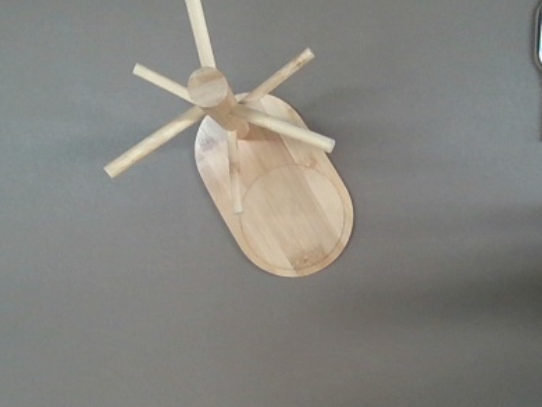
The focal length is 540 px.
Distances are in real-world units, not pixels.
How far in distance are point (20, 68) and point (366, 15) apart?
0.389 m

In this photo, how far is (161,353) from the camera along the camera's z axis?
63.5 centimetres

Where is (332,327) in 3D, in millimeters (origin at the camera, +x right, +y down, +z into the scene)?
(74, 148, 634)

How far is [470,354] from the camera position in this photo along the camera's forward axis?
63.5 cm

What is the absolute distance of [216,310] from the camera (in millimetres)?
632

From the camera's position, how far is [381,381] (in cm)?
63.7

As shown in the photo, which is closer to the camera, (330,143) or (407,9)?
(330,143)

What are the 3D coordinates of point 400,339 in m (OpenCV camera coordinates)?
(0.157, 0.164, 0.634)

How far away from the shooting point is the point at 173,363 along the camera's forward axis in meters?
0.636

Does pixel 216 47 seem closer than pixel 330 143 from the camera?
No

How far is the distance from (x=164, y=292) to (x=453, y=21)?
452mm

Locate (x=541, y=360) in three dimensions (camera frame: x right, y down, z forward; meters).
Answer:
(0.332, 0.192, 0.635)

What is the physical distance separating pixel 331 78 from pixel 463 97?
15.3 centimetres

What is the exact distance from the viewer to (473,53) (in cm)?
61.7

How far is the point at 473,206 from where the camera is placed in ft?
2.054

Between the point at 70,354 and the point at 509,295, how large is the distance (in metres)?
0.531

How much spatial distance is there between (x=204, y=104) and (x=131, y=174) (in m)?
0.317

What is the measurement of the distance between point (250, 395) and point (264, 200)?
237 mm

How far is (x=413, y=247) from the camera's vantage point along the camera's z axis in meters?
0.628

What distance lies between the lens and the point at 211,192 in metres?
0.616
